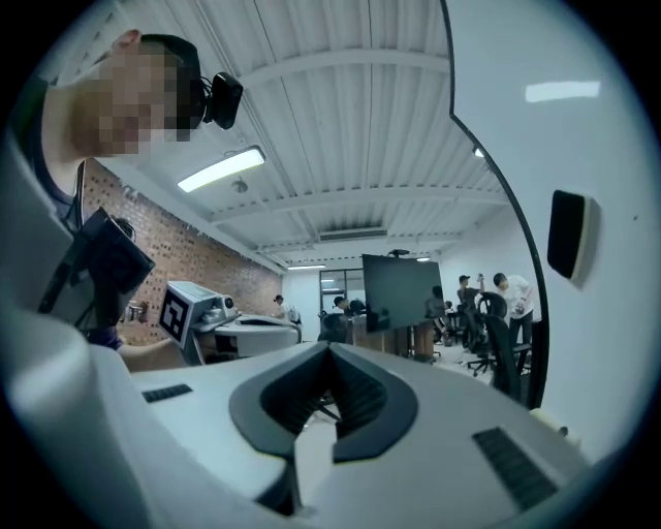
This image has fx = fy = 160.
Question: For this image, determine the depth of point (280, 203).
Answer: ~2.40 m.

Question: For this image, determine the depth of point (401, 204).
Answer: ~2.60 m.

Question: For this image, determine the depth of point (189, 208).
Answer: ~2.04 m.

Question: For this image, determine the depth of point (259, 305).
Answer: ~4.08 m.

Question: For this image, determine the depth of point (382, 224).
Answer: ~3.33 m.

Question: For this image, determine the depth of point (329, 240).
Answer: ~3.24 m.

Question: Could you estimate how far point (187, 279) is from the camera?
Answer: ~1.99 m.

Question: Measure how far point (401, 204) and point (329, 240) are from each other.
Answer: ~1.57 m.

